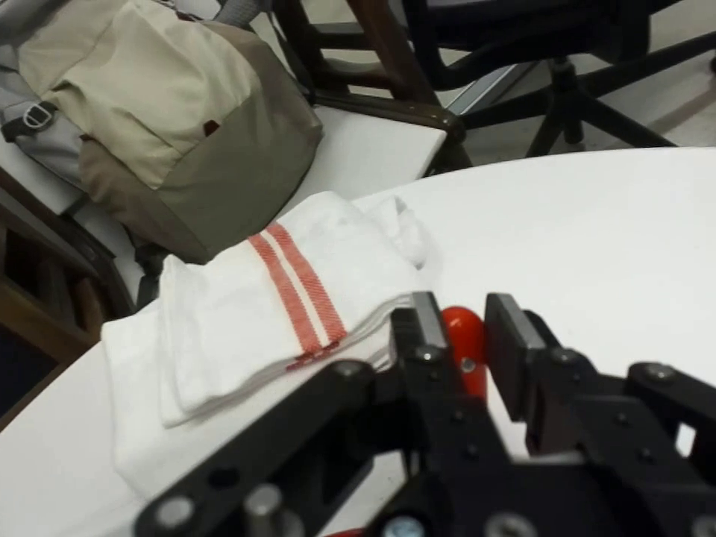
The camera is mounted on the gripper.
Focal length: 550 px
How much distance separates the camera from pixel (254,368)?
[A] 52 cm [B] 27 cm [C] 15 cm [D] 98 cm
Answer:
[B]
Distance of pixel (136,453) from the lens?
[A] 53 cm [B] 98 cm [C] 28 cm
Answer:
[C]
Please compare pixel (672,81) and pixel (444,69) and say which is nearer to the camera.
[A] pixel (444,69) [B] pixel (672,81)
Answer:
[A]
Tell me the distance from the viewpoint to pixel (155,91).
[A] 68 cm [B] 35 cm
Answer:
[A]
